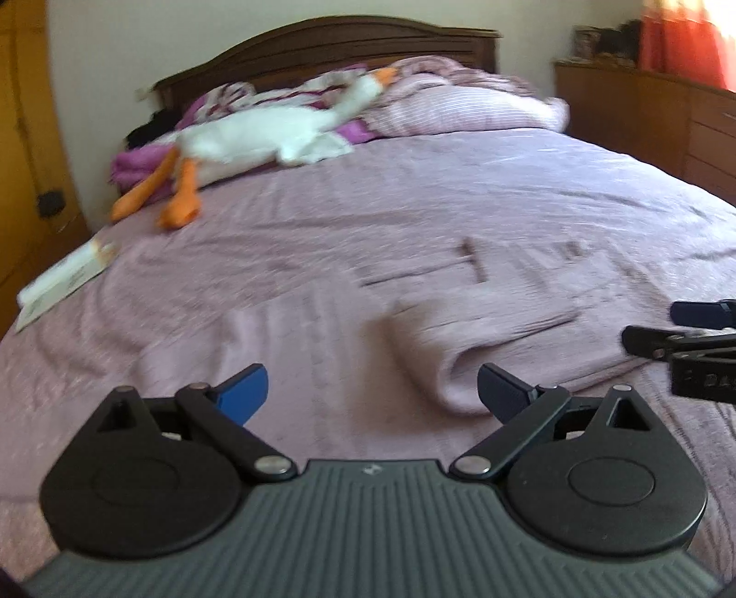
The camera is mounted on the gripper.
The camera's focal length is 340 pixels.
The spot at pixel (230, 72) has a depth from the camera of 1.558m.
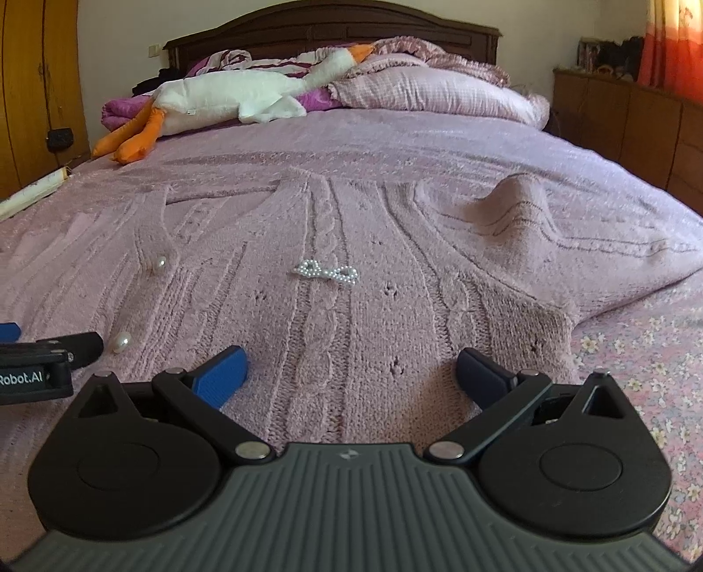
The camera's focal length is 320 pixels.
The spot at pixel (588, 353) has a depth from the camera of 0.138m.
